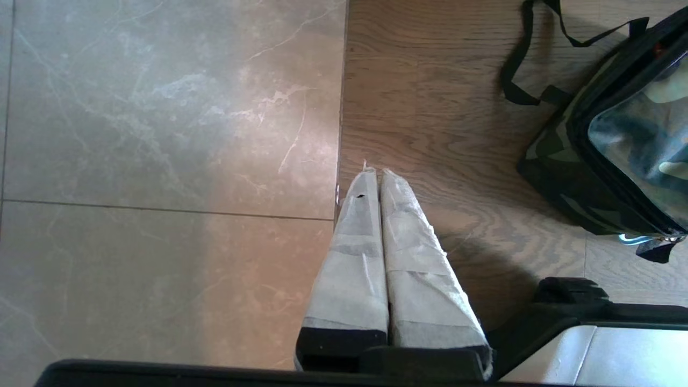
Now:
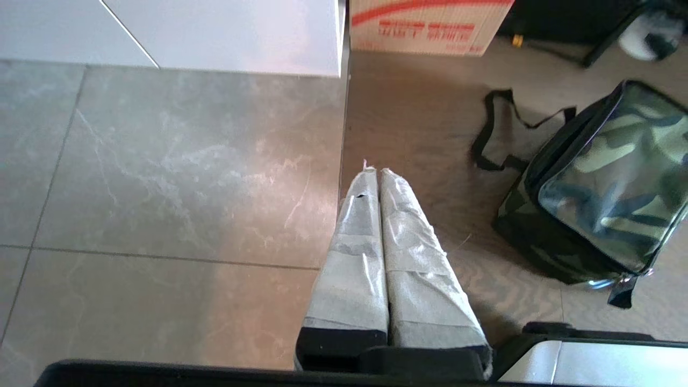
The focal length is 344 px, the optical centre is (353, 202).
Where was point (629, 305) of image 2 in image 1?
[665, 261]
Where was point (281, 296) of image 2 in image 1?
[279, 248]
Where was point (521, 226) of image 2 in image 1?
[553, 173]
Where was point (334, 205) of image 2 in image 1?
[334, 146]
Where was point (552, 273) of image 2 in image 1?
[579, 222]
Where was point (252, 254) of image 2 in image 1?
[245, 203]
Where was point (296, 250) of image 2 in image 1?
[293, 198]
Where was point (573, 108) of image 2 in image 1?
[644, 20]
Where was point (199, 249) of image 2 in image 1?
[185, 199]
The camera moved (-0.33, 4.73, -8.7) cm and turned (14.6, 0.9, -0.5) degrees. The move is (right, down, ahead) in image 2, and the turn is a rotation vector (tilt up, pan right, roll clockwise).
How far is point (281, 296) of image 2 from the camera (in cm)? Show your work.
Match in image 1: (279, 248)
Lens distortion: small
With the camera's turn undone = (279, 248) rotated by (-14.6, -0.9, 0.5) degrees = (267, 342)
Disparity in y = 342 - 296 = 46 px
Pixels from centre = 342 - 202 = 140 px
Depth = (focal length × move down - pixels from centre × move ahead) / disparity = (344 × 4.73 - 140 × (-8.7)) / 46 = (1627.12 - (-1218)) / 46 = 2845.12 / 46 = 61.9 cm
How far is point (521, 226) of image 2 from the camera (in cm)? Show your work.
Match in image 1: (553, 173)
Lens distortion: small
With the camera's turn undone = (553, 173) rotated by (-14.6, -0.9, 0.5) degrees = (548, 263)
Disparity in y = 263 - 226 = 37 px
Pixels from centre = 263 - 202 = 61 px
Depth = (focal length × move down - pixels from centre × move ahead) / disparity = (344 × 4.73 - 61 × (-8.7)) / 37 = (1627.12 - (-530.7)) / 37 = 2157.82 / 37 = 58.3 cm
